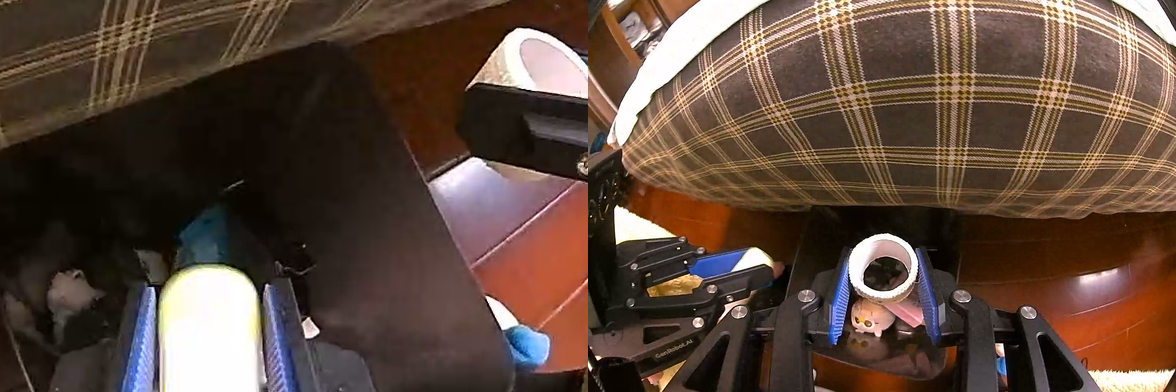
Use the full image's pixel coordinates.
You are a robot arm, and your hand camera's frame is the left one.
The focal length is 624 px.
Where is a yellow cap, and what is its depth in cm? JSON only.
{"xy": [211, 298], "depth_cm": 10.8}
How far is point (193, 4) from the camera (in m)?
0.14
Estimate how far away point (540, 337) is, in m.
0.39
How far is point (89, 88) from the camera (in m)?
0.16
